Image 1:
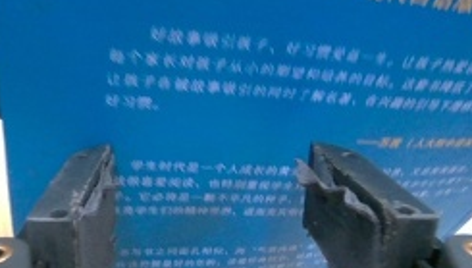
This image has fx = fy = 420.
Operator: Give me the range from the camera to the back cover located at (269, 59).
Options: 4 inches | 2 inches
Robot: 4 inches
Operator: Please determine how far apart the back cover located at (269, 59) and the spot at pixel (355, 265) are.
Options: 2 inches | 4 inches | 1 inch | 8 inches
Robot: 2 inches
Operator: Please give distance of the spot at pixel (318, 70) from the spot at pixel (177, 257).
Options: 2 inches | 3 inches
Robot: 3 inches
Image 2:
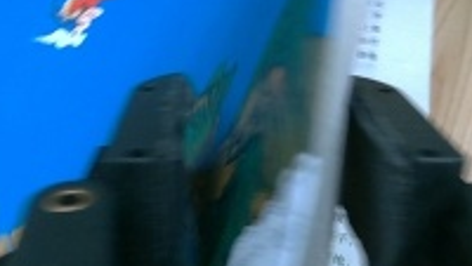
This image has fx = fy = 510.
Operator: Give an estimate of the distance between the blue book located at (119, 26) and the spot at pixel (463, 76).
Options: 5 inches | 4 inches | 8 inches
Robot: 5 inches
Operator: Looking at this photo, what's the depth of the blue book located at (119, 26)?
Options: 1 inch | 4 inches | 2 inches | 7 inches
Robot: 7 inches
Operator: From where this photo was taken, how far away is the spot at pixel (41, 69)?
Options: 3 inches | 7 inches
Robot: 7 inches
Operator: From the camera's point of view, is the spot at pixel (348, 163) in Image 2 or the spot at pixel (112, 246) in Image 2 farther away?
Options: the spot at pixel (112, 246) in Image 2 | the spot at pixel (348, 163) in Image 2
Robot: the spot at pixel (348, 163) in Image 2
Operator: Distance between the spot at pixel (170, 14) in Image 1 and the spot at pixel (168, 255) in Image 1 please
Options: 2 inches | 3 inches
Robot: 3 inches
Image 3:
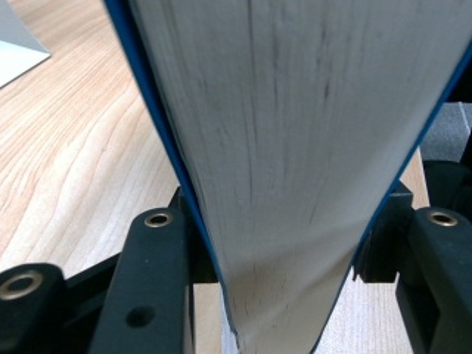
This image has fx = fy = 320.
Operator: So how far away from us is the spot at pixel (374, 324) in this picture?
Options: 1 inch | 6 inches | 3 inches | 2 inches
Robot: 6 inches
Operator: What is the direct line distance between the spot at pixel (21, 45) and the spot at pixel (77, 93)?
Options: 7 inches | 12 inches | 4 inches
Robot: 4 inches
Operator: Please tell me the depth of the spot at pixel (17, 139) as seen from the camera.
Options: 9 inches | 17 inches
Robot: 9 inches
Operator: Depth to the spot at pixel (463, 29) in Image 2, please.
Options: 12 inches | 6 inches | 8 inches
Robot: 8 inches
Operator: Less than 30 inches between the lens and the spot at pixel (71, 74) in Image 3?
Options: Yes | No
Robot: Yes
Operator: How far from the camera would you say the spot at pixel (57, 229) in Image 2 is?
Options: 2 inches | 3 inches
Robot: 3 inches
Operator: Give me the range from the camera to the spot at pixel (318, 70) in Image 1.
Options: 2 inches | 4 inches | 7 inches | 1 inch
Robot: 4 inches
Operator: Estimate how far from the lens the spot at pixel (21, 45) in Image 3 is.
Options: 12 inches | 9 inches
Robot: 12 inches
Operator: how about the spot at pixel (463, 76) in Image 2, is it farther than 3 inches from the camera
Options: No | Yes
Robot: Yes
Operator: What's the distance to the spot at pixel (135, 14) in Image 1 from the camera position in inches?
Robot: 3 inches.
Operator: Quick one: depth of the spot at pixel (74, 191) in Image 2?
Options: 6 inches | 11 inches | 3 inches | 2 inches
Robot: 3 inches
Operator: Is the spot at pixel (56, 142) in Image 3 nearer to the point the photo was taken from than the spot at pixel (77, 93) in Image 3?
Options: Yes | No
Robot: Yes
